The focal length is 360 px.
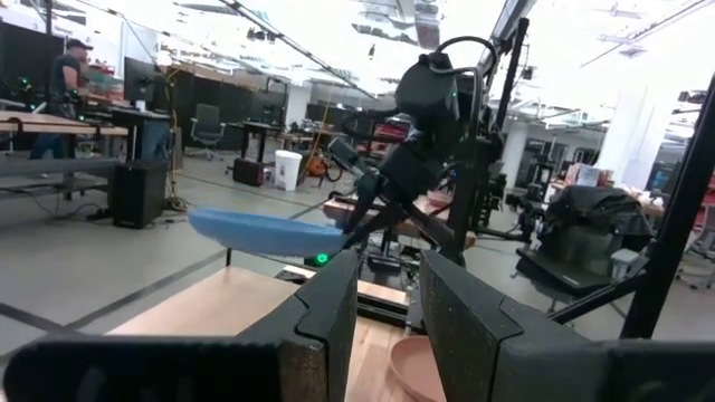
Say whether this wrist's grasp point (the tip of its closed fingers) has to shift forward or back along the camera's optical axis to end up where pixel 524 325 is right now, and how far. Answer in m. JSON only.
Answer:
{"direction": "back", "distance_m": 0.047}

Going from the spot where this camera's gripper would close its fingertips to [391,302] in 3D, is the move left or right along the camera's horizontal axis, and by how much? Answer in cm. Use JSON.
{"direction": "right", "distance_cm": 6.5}

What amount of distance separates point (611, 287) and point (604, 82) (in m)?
5.30

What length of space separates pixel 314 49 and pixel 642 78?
4515 mm

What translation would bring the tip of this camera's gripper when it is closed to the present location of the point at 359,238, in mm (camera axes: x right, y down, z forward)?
(-11, 21, 322)

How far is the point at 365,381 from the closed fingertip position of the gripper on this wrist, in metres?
0.55

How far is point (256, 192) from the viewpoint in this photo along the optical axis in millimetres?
5589

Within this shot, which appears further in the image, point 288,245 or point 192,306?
point 192,306

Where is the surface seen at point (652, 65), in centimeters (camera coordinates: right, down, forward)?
(352.6, -167.3, 430.2)

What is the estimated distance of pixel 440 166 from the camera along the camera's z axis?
42.2 cm

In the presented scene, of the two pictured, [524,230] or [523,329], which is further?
[524,230]

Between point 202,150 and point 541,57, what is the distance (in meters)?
5.51

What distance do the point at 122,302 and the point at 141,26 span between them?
456.0cm

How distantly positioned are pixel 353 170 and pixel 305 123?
19.059 feet

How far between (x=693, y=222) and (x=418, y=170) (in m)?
0.56

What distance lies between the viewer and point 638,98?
4.36 meters

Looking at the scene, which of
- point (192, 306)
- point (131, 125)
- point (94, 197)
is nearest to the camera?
point (192, 306)

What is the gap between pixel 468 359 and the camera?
0.07m

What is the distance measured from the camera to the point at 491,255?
13.941 ft

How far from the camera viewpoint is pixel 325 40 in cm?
573.3

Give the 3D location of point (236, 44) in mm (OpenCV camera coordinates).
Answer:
(-1988, -2584, 5797)

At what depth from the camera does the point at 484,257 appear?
13.654 ft

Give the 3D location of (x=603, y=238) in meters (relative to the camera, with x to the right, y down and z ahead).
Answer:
(1.679, 0.234, 2.467)

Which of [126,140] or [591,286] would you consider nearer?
[591,286]

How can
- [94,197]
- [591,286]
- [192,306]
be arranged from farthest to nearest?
[94,197] > [591,286] > [192,306]

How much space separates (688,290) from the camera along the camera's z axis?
4243 mm

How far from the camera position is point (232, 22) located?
5.71m
